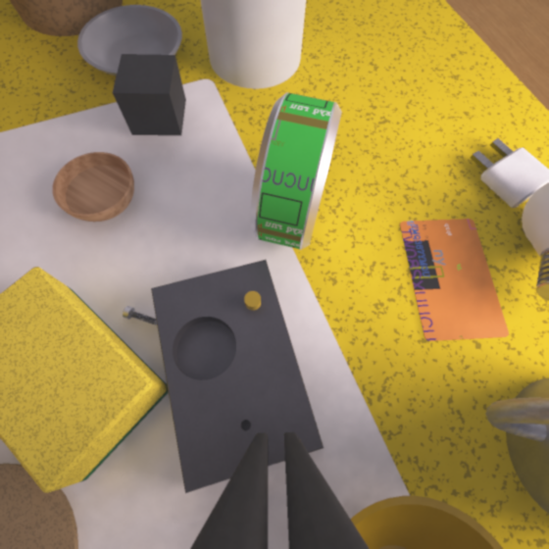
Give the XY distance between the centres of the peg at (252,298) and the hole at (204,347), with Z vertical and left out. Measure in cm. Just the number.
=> 4
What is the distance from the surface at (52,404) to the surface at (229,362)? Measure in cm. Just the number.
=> 9
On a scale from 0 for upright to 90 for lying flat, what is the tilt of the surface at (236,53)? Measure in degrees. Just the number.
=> 0
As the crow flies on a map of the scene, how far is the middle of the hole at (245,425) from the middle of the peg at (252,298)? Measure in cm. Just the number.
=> 6
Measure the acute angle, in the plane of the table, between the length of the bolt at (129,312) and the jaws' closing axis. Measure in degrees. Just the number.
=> 20
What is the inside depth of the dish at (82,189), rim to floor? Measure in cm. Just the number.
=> 1
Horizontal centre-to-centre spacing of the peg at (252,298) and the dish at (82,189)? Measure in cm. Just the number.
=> 14
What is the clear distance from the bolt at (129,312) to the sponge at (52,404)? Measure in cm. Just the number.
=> 1
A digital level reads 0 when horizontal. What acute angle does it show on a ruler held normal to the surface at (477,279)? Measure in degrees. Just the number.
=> 90
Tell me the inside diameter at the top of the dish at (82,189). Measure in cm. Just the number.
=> 5
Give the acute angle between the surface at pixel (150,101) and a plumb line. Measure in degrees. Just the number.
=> 0
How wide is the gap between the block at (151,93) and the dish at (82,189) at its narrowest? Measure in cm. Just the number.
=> 3
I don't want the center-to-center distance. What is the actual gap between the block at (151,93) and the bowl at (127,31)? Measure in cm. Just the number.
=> 1
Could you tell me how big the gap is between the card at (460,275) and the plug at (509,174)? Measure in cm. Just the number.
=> 3
